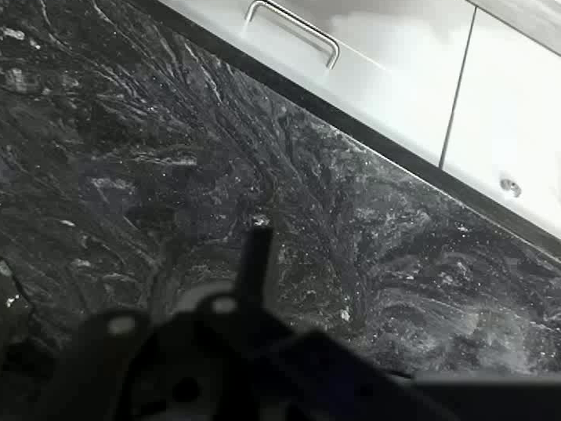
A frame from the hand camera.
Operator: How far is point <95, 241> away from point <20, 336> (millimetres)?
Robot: 240 millimetres
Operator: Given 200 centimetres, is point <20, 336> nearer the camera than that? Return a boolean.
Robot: true
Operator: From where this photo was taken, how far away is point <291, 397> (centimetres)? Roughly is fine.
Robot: 9 centimetres
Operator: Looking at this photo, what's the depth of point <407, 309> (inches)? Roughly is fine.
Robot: 23 inches
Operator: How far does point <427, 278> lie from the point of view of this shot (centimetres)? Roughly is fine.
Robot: 56 centimetres
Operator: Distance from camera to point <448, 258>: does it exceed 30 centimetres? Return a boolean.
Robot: true
